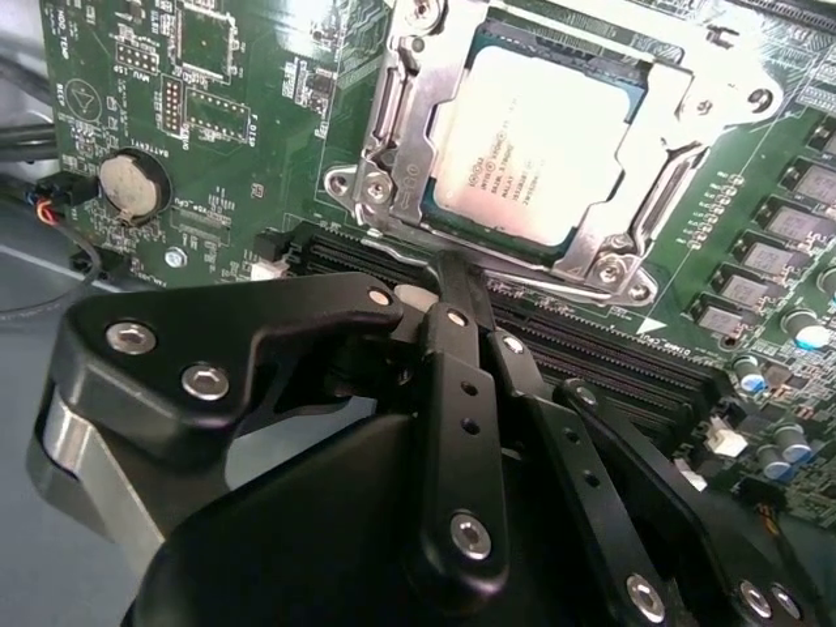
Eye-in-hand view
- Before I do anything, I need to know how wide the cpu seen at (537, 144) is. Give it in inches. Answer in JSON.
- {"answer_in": 1.8}
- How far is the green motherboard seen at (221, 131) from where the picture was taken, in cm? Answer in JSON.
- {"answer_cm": 15.6}
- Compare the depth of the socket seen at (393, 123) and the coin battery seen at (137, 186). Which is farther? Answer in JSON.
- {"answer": "coin battery"}
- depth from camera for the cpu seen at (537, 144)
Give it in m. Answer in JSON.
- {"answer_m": 0.131}
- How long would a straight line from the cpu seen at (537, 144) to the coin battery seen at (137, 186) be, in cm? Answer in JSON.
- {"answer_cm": 12.4}
